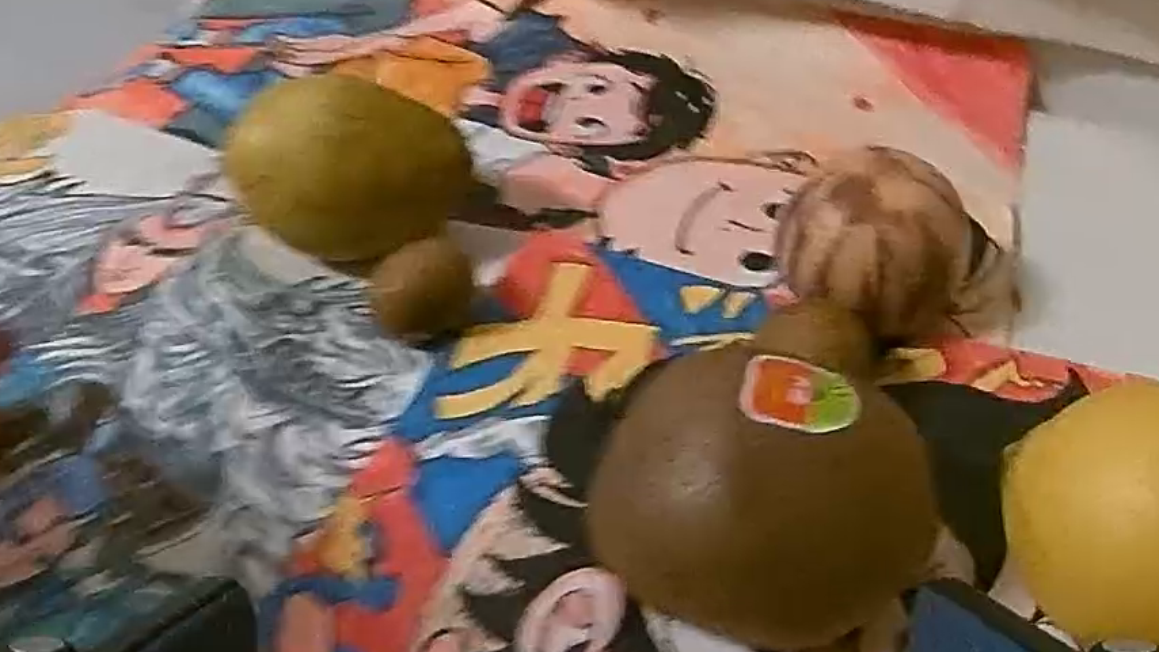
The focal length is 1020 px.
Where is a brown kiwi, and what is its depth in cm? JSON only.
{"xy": [741, 524], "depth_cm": 17.4}
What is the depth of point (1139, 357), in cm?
25.2
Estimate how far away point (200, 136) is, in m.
0.35
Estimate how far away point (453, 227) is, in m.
0.29
